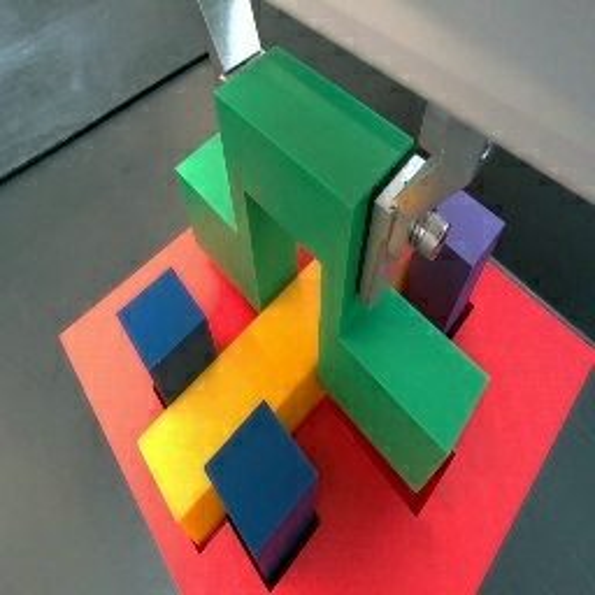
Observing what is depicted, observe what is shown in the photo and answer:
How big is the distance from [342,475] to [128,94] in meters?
0.388

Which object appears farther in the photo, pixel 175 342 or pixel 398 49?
pixel 175 342

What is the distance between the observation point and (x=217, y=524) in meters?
0.178

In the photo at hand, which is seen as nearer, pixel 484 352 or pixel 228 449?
pixel 228 449

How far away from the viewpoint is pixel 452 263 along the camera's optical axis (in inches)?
6.99

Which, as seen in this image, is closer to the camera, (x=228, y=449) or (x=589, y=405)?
(x=228, y=449)

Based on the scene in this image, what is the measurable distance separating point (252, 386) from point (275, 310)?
0.035 metres

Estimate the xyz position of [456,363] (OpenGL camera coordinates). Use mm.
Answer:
(65, -20, -141)

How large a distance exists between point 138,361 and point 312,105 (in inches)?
6.07

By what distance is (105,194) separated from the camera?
0.349 meters

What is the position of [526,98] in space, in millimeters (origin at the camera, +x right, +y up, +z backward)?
(39, 25, -60)

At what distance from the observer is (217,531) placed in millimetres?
181

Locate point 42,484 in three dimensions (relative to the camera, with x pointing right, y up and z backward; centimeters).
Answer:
(-16.2, -9.2, -23.5)

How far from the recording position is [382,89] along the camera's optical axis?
15.65 inches

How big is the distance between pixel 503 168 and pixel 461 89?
0.247 m

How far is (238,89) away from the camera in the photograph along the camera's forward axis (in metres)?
0.129

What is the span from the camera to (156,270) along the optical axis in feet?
0.794

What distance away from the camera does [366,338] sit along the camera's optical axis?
147mm

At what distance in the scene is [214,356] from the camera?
182mm

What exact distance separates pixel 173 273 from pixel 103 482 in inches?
5.36

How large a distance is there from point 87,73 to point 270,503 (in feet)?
1.351

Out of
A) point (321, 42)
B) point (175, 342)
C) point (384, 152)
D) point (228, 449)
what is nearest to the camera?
point (384, 152)

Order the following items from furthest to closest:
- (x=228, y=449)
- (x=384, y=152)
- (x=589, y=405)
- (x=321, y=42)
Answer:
(x=321, y=42), (x=589, y=405), (x=228, y=449), (x=384, y=152)
